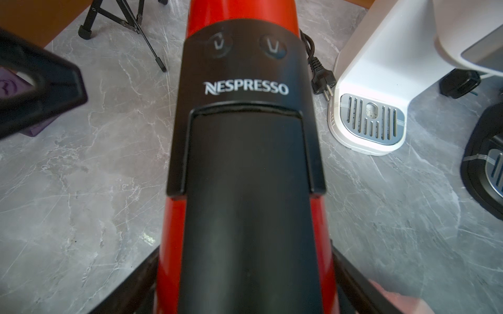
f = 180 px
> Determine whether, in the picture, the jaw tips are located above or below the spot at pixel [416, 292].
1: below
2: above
2
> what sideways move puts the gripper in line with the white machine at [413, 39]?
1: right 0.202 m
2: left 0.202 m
1
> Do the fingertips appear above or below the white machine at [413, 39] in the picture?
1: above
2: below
2
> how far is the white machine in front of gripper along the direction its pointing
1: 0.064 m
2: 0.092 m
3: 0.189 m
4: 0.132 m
3
